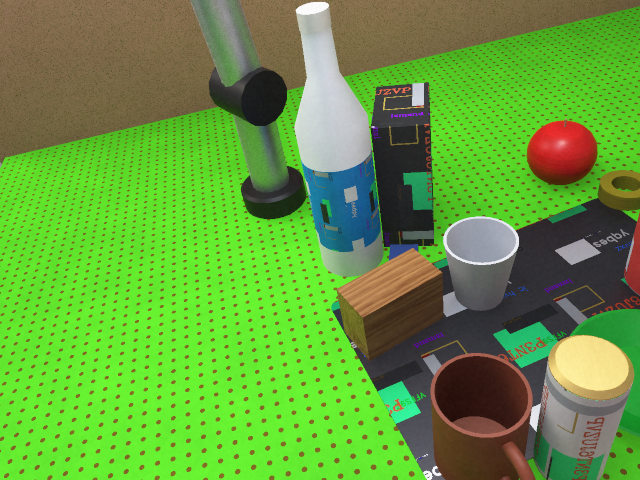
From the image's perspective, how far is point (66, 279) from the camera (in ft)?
2.48

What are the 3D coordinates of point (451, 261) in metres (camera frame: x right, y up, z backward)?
(0.132, -0.022, -0.571)

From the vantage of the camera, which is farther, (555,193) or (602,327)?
(555,193)

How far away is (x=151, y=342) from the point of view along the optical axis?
64.5cm

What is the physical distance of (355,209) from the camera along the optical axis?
611 millimetres

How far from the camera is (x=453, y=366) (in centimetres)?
45.6

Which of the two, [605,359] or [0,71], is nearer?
[605,359]

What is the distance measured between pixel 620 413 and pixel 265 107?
0.49 metres

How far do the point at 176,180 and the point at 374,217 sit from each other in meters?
0.39

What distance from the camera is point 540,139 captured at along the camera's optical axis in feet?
2.33

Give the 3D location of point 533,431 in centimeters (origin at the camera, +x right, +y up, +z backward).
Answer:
(18.5, -16.6, -49.3)

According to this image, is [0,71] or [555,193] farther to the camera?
[0,71]

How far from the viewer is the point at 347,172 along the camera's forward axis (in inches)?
22.82

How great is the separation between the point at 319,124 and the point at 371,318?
19.3 cm

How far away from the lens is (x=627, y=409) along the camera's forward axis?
1.609ft

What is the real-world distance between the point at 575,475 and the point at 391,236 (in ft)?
1.10

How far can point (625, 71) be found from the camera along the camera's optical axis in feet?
3.06

